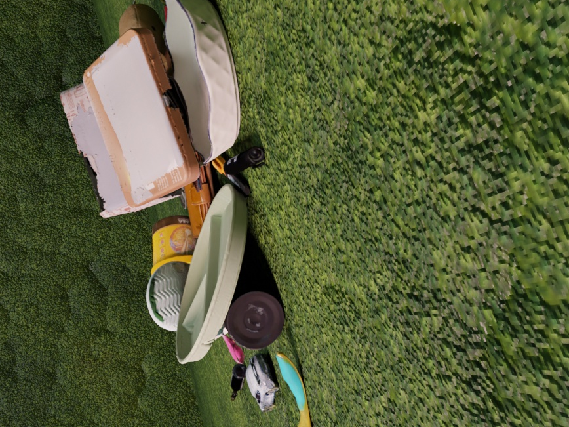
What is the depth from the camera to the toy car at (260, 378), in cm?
86.4
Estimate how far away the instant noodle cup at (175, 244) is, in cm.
123.4
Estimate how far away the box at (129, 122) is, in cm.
74.5
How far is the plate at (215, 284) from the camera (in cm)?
75.4
